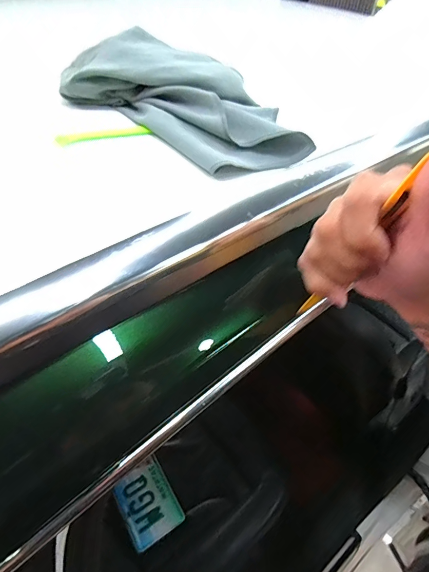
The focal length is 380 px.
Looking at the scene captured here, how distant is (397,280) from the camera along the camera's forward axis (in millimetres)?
234

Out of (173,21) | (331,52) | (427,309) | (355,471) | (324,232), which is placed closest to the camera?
(324,232)

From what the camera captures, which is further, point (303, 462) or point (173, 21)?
point (303, 462)

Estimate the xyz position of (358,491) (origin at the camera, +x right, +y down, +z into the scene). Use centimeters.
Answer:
(41.8, 59.6, 110.5)

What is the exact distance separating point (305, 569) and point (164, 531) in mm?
417

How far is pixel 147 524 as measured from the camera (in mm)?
1001

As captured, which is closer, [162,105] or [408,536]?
[162,105]

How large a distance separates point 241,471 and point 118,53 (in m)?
1.028

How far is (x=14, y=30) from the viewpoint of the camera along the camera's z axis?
41.94 inches

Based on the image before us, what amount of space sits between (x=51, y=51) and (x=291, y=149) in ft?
3.412

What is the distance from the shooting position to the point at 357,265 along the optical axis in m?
0.221

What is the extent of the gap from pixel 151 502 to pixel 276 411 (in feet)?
1.451

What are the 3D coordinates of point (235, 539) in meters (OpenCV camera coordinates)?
(0.056, 0.670, 1.005)

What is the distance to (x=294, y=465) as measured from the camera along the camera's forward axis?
1158mm

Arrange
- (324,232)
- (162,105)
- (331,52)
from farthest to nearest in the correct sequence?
(331,52)
(162,105)
(324,232)

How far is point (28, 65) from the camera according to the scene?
1070 mm

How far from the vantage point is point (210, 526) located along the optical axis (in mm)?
993

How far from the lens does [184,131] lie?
36.2 cm

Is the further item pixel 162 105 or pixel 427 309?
pixel 162 105

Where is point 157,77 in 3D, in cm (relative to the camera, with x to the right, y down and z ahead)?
(-5.5, -20.2, 36.9)

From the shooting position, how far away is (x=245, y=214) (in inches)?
10.72

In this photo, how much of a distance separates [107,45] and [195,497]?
3.380 ft

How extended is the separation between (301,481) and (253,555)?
24.3cm
